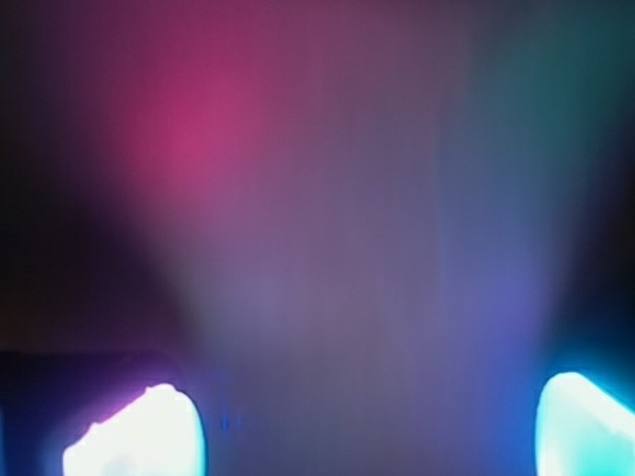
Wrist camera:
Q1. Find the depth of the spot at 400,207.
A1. The z-distance from the camera to the spot at 400,207 is 8.6 centimetres.

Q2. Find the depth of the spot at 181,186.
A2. The z-distance from the camera to the spot at 181,186 is 8.9 centimetres.

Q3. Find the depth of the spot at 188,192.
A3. The z-distance from the camera to the spot at 188,192 is 8.9 centimetres.

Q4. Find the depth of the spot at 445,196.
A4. The z-distance from the camera to the spot at 445,196 is 8.5 centimetres.

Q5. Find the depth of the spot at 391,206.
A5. The z-distance from the camera to the spot at 391,206 is 8.6 centimetres.

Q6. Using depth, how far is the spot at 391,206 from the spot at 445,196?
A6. The spot at 445,196 lies at a distance from the spot at 391,206 of about 1.0 centimetres.

